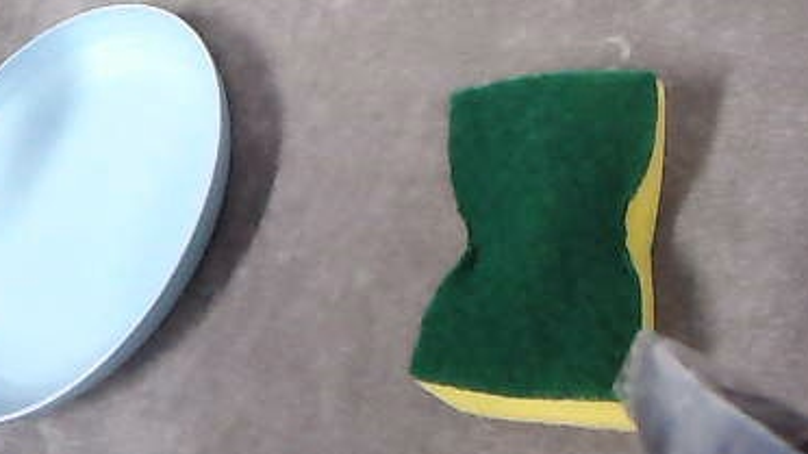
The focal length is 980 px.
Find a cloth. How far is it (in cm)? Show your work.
Pixel: (541, 242)
Endpoints: (522, 420), (565, 72)
Apparent span = sqrt((565 - 522)^2 + (420 - 72)^2) = 351 px
True span ≈ 10.3 cm
Distance = focal length * true span / apparent span = 980 * 10.3 / 351 = 28.8 cm
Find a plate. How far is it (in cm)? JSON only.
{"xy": [68, 209], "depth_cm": 45.6}
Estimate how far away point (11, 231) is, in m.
0.473
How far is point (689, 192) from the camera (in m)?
0.299
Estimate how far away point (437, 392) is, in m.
0.293
